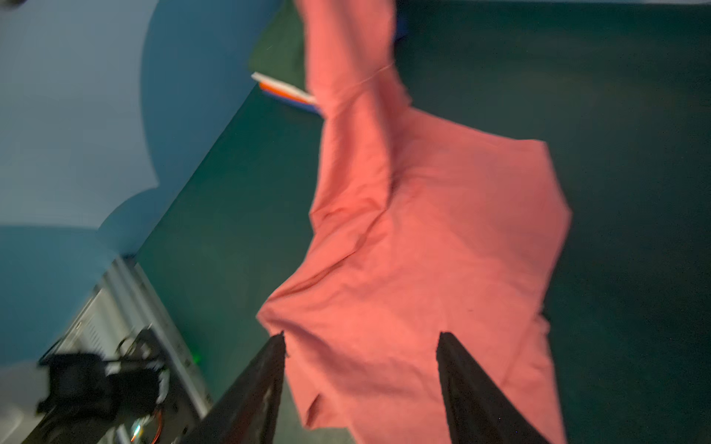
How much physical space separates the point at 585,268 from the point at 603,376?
8.9 centimetres

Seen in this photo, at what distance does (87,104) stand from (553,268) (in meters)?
0.721

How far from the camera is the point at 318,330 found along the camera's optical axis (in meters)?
0.323

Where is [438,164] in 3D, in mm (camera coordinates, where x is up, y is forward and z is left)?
(58, 348, -113)

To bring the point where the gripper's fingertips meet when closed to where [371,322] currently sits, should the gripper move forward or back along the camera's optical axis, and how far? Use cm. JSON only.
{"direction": "forward", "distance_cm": 21.2}

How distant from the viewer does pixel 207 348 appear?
381mm

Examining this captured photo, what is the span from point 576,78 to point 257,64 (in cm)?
50.9

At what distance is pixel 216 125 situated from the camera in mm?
573

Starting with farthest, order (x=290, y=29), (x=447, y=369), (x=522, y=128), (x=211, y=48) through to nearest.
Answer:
(x=211, y=48)
(x=290, y=29)
(x=522, y=128)
(x=447, y=369)

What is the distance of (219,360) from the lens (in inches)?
14.44

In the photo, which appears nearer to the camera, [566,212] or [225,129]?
[566,212]

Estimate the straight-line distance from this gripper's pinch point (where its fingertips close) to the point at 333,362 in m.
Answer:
0.247

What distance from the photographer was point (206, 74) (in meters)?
0.524

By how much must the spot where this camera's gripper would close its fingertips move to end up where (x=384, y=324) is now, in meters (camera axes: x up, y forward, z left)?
(-0.081, 0.206, -0.034)

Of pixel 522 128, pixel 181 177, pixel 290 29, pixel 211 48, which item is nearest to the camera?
pixel 522 128

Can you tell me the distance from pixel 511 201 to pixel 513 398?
0.627 ft

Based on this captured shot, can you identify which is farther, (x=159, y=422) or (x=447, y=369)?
(x=159, y=422)

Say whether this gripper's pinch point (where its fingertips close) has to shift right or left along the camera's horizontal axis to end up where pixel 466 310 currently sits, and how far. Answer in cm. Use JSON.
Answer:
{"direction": "right", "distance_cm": 12.2}

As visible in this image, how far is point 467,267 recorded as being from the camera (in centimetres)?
29.0

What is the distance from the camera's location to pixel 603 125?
0.958ft

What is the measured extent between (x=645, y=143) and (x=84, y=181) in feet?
2.746

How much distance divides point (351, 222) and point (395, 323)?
0.135m

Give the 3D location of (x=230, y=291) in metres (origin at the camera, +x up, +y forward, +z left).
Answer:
(-0.126, 0.403, 0.205)

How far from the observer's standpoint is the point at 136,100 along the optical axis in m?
0.464

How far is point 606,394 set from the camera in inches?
8.50

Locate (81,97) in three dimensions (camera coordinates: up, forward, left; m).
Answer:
(0.172, 0.416, 0.462)

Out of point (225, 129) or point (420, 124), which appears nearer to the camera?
point (420, 124)
